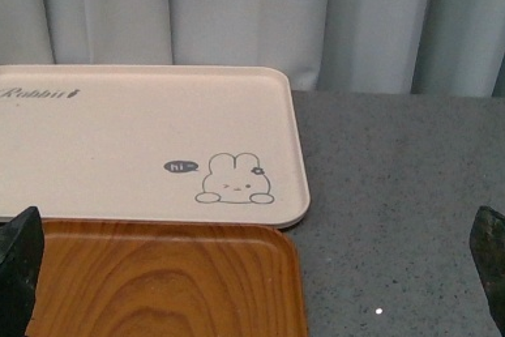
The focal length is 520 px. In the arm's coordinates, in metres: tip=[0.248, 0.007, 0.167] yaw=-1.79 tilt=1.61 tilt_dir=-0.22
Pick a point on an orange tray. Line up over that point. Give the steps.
Orange tray: at (158, 315)
Spot straight below the gripper: below the picture
Offset right in the picture ≈ -0.048 m
Offset up in the picture ≈ 0.168 m
Picture right, in the arm's axes = (cos(yaw), sin(yaw)) = (cos(-1.79), sin(-1.79)) = (-0.217, -0.976)
Picture up, in the arm's axes = (-sin(yaw), cos(yaw)) = (0.976, -0.217)
Move = offset right × picture right + offset up × picture up = -0.048 × (-0.217, -0.976) + 0.168 × (0.976, -0.217) = (0.174, 0.010) m
Target = tip + move = (0.248, 0.007) + (0.174, 0.010) = (0.422, 0.017) m
Distance to move = √(0.174² + 0.010²) = 0.174 m
Already lined up (within 0.02 m)? 0.174 ≥ 0.02, so no
